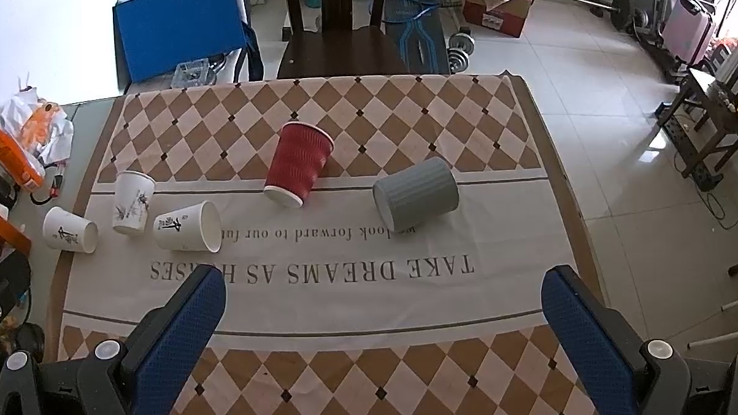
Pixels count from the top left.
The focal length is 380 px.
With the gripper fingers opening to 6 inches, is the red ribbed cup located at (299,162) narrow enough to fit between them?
Yes
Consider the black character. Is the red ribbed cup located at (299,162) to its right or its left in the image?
Right
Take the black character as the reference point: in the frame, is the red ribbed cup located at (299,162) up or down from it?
Up
